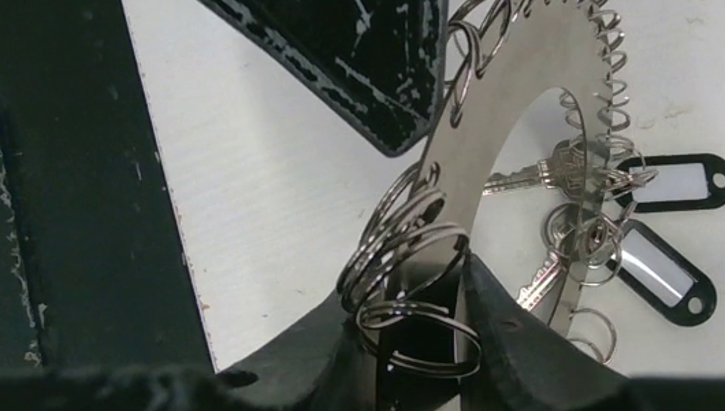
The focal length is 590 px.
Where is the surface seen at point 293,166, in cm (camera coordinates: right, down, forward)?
(-2.7, -1.6, 24.0)

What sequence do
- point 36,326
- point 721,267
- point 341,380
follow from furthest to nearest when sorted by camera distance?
point 36,326
point 721,267
point 341,380

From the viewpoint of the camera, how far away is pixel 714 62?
0.225 meters

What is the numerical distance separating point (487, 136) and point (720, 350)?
14.1 centimetres

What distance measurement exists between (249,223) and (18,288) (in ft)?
0.305

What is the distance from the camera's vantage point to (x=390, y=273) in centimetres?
11.7

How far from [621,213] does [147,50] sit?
0.206 metres

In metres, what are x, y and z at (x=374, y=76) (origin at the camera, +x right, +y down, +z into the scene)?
(0.002, -0.021, 0.094)

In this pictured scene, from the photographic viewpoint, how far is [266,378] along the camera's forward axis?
7.6 centimetres

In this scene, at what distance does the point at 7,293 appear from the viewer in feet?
0.802

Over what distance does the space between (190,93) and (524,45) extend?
16.1 centimetres

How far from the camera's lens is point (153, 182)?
0.812 feet

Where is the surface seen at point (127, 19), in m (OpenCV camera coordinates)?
(-0.100, -0.080, 0.265)

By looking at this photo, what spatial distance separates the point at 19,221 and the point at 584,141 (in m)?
0.222

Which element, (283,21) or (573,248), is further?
(573,248)

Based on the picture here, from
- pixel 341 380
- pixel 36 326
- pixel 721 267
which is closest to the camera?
pixel 341 380

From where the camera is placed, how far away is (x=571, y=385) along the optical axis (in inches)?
2.72

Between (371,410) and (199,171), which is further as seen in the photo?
(199,171)

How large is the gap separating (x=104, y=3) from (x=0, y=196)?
0.092 meters

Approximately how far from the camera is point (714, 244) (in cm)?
21.0

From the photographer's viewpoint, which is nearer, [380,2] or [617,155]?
[380,2]

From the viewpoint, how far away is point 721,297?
206 millimetres

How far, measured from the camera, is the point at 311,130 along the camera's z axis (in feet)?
0.797
